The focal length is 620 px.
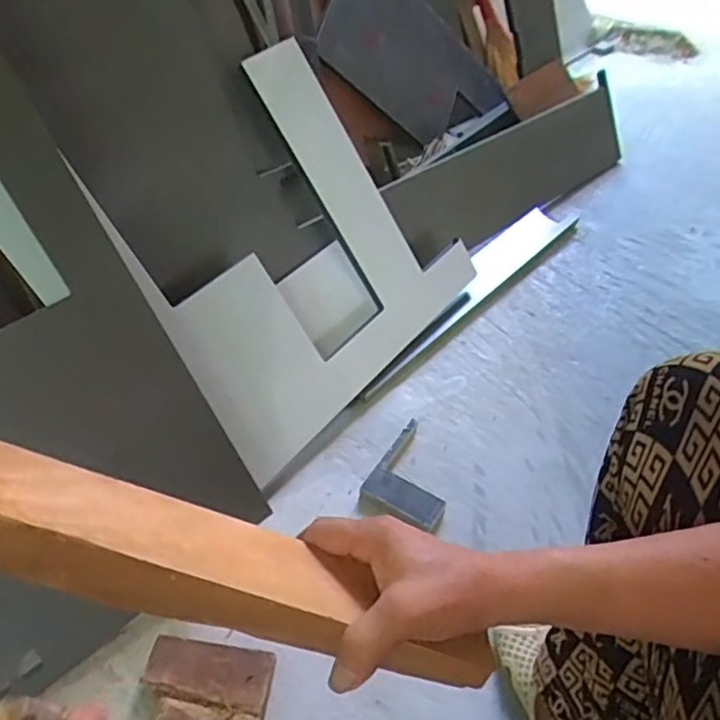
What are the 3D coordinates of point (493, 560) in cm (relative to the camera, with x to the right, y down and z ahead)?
(7.5, 11.3, 35.0)

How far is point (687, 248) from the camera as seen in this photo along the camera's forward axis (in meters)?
1.17

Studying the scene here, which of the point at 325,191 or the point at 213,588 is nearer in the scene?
the point at 213,588

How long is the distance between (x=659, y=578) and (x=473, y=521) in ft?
1.43

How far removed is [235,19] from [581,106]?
87.2 centimetres

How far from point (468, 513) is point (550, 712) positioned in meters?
0.26

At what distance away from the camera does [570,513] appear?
2.447ft

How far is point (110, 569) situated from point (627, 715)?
15.19 inches

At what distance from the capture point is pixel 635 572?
0.33 metres

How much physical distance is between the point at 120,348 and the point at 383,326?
0.39 metres

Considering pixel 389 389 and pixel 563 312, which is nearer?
pixel 389 389

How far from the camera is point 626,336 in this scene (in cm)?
99.3

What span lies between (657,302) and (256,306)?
0.69m

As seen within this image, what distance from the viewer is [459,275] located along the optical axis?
989 millimetres

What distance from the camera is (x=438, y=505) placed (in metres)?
0.76

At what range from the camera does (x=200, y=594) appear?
1.069 feet

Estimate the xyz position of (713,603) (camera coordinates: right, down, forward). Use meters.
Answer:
(0.180, 0.124, 0.316)

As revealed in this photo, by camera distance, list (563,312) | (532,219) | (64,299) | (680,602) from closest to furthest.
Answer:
(680,602) < (64,299) < (563,312) < (532,219)

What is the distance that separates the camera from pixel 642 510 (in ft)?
1.35

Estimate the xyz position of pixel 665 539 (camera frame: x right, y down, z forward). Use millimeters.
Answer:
(176, 103, 356)

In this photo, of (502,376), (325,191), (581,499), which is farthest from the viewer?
(502,376)

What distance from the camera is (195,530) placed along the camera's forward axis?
35.0 cm

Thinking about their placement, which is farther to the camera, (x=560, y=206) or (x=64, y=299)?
(x=560, y=206)
